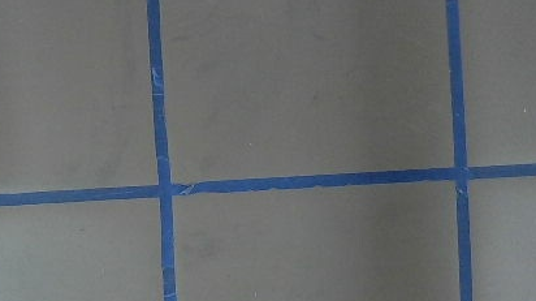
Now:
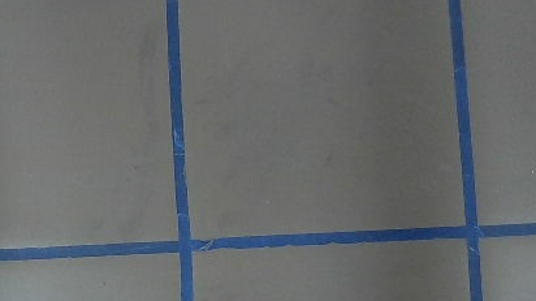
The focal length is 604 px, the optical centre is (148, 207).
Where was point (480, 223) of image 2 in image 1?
[470, 164]
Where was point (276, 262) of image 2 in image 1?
[259, 206]
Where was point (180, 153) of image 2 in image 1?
[159, 93]
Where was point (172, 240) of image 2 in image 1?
[152, 184]
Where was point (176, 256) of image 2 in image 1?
[156, 200]
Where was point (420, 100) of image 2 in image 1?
[411, 36]
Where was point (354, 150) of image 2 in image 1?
[341, 89]
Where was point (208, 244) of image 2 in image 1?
[189, 188]
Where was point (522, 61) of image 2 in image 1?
out of view
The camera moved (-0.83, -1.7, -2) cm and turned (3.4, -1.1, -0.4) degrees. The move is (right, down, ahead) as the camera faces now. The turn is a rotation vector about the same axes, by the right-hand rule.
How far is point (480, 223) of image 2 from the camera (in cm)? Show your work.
In image 1: (470, 164)
Lens distortion: small
With the camera's turn undone = (470, 164) rotated by (-3.4, 1.1, 0.4) degrees = (484, 202)
Parallax in y = 202 - 223 = -21 px
Pixels from centre = 202 - 207 = -5 px
Depth = (focal length * move down - pixels from centre * move ahead) / parallax = (604 * (-1.7) - (-5) * (-2)) / (-21) = (-1026.8 - 10) / (-21) = -1036.8 / (-21) = 49.4 cm
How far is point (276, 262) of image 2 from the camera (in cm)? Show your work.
In image 1: (259, 206)
Lens distortion: small
With the camera's turn undone = (259, 206) rotated by (-3.4, 1.1, 0.4) degrees = (271, 243)
Parallax in y = 243 - 262 = -19 px
Pixels from centre = 243 - 207 = 36 px
Depth = (focal length * move down - pixels from centre * move ahead) / parallax = (604 * (-1.7) - 36 * (-2)) / (-19) = (-1026.8 - (-72)) / (-19) = -954.8 / (-19) = 50.3 cm
